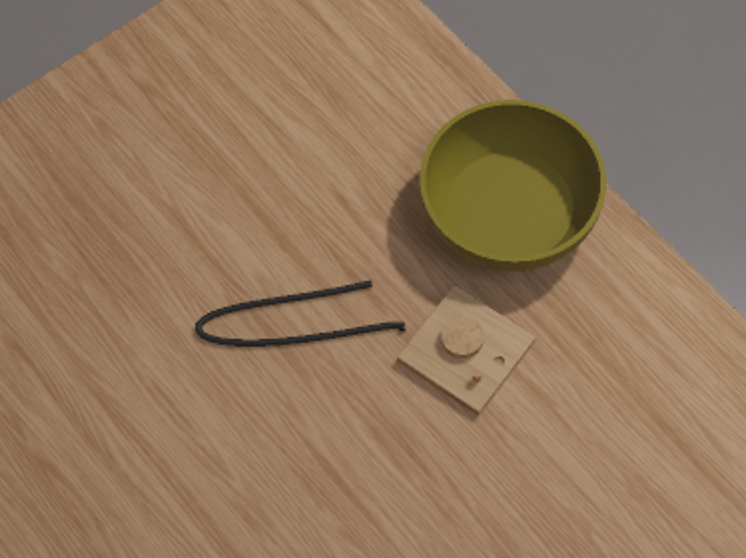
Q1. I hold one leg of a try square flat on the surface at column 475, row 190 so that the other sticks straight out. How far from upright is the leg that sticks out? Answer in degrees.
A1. 0

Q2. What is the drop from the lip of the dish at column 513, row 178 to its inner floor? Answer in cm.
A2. 4

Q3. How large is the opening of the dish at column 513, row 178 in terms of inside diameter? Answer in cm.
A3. 13

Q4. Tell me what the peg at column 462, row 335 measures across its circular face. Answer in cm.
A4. 3

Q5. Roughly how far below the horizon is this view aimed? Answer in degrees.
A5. 63

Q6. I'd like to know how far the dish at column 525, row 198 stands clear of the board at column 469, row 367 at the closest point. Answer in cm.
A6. 2

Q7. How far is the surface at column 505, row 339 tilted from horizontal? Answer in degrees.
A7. 0

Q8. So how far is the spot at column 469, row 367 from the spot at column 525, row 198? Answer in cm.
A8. 15

